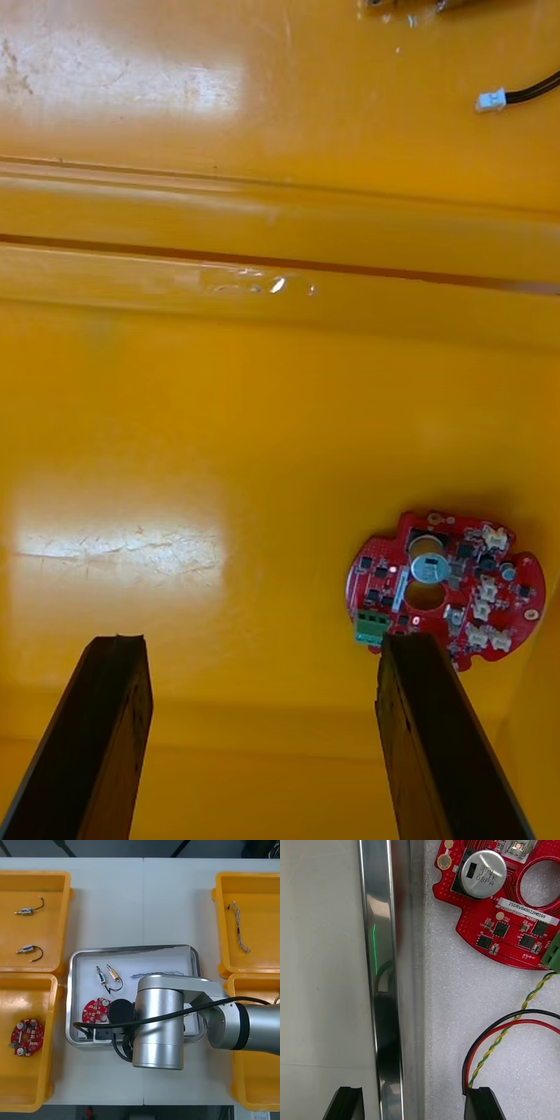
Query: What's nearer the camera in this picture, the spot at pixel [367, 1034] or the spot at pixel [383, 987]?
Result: the spot at pixel [383, 987]
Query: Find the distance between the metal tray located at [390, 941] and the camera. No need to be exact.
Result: 9 centimetres
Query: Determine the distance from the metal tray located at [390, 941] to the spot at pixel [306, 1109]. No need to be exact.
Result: 13 centimetres
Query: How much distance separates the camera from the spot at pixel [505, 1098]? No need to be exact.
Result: 13 centimetres
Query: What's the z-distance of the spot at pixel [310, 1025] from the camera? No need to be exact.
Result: 13 centimetres
